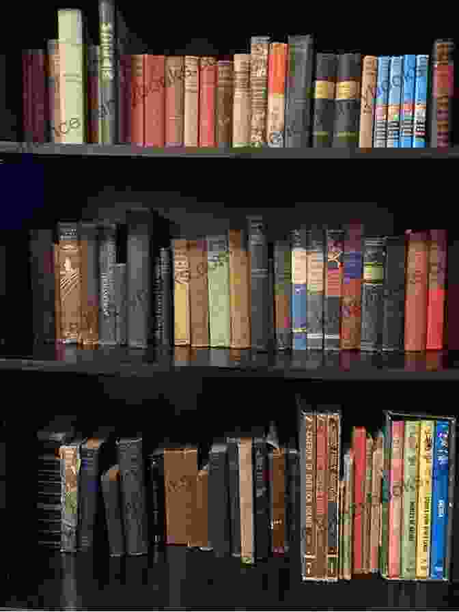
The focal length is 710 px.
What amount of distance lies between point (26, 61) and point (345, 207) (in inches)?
28.3

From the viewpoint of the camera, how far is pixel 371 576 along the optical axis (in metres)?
1.39

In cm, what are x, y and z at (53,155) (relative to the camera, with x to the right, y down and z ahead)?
(-31, -27, 126)

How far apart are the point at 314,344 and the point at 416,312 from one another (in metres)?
0.21

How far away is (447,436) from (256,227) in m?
0.53

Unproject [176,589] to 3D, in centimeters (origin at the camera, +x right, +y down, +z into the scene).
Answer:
(-10, 53, 135)

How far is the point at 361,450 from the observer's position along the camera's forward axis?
1.37m

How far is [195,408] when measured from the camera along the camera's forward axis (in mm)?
1631

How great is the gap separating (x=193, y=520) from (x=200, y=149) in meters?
0.75

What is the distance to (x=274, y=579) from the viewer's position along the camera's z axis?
54.0 inches

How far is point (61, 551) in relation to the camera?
147cm

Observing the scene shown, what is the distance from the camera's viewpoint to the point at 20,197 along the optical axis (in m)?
1.41

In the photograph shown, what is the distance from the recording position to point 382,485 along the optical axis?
1377 millimetres

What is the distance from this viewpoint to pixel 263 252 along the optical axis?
1.38 meters

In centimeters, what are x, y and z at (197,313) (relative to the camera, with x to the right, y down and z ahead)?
(-6, 1, 143)

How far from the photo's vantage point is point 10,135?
52.4 inches

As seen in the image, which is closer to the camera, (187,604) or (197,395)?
(187,604)

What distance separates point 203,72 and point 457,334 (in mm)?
701

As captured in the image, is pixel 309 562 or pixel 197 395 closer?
pixel 309 562

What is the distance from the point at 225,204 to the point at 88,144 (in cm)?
41
